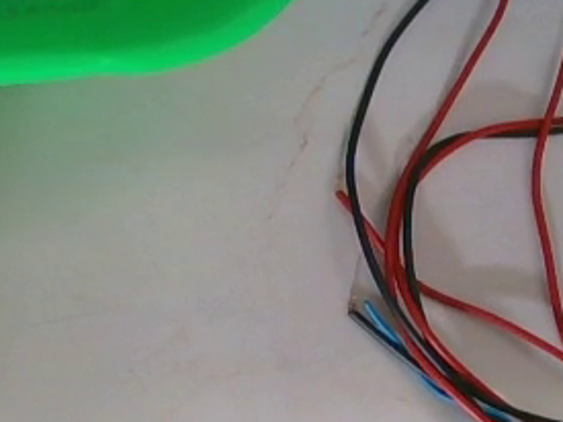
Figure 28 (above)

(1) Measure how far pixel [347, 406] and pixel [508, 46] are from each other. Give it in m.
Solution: The distance is about 0.160 metres.
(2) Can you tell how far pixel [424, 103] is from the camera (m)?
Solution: The camera is 0.316 metres from pixel [424, 103].
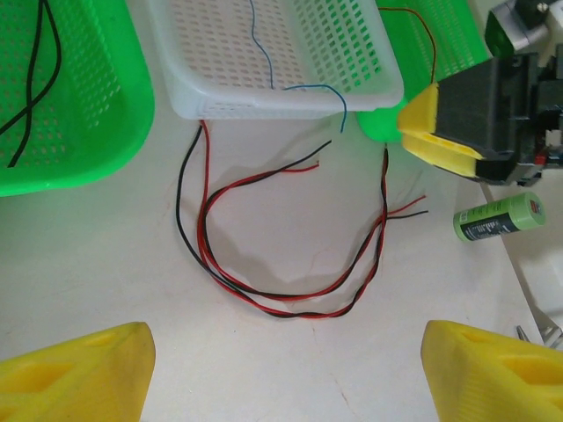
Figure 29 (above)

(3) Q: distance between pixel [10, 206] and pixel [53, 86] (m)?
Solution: That's roughly 0.105 metres.
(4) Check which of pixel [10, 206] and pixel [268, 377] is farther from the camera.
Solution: The farther one is pixel [268, 377].
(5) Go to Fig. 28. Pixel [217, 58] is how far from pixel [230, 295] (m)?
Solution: About 0.084 metres, straight-line.
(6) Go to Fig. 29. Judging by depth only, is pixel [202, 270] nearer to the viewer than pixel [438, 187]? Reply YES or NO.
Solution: YES
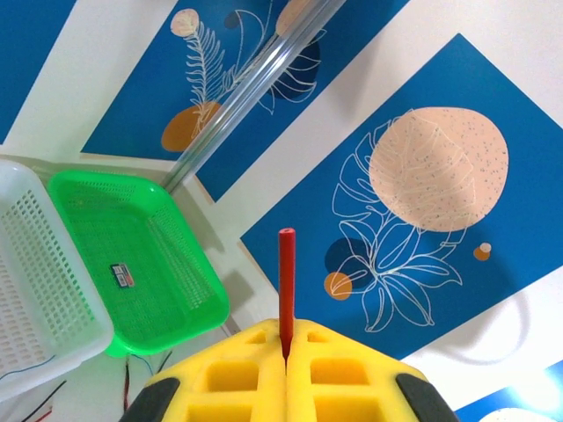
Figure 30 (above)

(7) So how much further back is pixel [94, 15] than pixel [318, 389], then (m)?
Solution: It's 0.400 metres deeper.
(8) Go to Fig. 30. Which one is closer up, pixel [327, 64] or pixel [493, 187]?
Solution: The nearer one is pixel [493, 187].
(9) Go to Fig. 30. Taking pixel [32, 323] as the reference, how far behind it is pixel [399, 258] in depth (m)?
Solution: Estimated 0.170 metres.
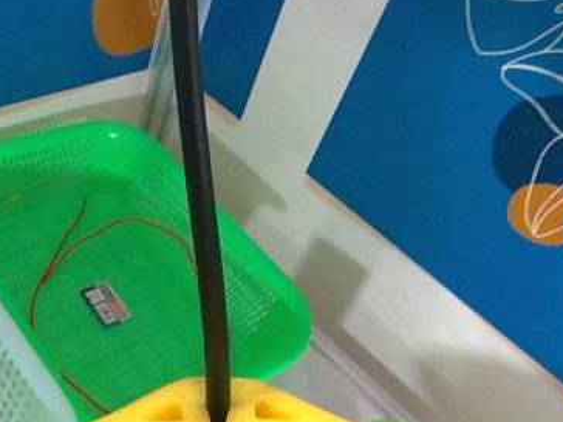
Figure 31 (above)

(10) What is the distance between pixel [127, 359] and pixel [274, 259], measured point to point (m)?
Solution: Straight line: 0.265 metres.
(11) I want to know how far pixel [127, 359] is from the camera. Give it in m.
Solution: Close to 0.608 metres.
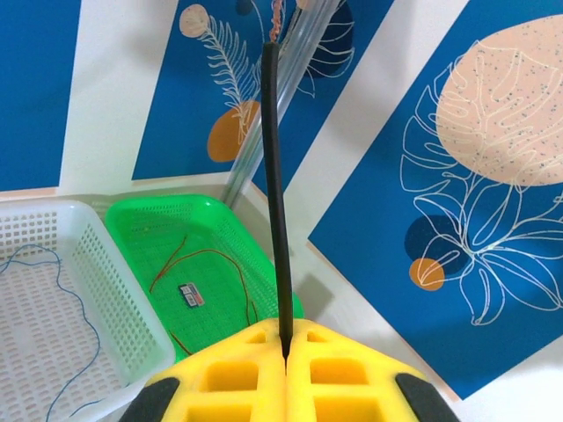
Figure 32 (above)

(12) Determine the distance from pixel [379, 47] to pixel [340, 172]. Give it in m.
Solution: They're about 0.237 metres apart.
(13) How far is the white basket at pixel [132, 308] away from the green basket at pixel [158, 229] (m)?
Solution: Somewhere around 0.254 metres.
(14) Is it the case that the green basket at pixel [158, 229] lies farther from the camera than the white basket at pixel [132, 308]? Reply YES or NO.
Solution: YES
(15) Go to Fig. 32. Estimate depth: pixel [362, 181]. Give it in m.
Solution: Approximately 0.672 metres.
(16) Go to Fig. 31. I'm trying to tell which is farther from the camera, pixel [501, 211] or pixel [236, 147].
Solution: I think pixel [236, 147].
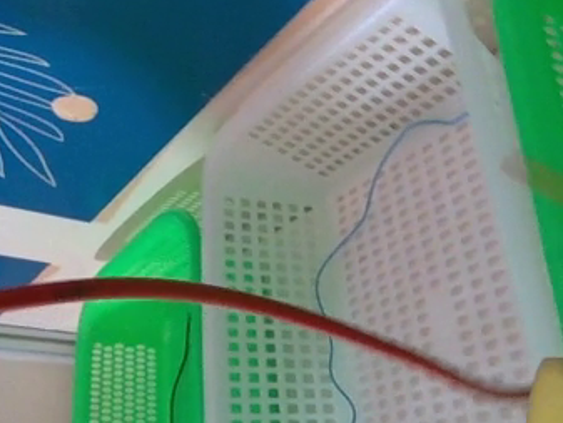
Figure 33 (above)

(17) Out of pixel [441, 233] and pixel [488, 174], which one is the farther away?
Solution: I'd go with pixel [441, 233].
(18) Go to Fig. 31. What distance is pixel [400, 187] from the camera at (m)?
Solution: Around 0.660 metres.
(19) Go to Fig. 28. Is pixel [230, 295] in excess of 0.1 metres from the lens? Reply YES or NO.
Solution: YES
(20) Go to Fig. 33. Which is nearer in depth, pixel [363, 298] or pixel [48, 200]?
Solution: Pixel [363, 298], I think.
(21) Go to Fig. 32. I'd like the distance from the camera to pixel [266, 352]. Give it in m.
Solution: It's roughly 0.073 metres from the lens.
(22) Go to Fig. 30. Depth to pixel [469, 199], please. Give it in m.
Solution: Close to 0.621 metres.
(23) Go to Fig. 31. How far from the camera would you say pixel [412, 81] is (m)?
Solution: The depth is 0.609 metres.
